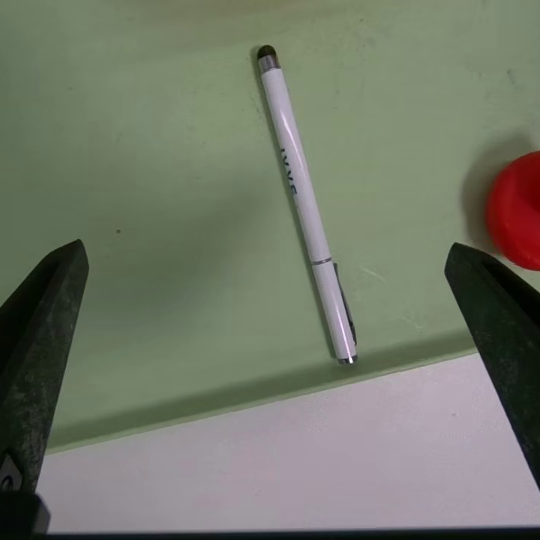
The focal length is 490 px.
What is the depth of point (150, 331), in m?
0.21
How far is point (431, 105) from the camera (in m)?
0.21
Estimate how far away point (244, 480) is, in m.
0.23
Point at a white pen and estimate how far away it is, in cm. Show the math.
Pixel: (274, 81)
Opposite edges: (263, 45), (350, 363)
Apparent size = sqrt((350 - 263)**2 + (363 - 45)**2) = 330 px
True size ~ 13.9 cm
Distance = focal length * true size / apparent size = 490 * 13.9 / 330 = 20.6 cm
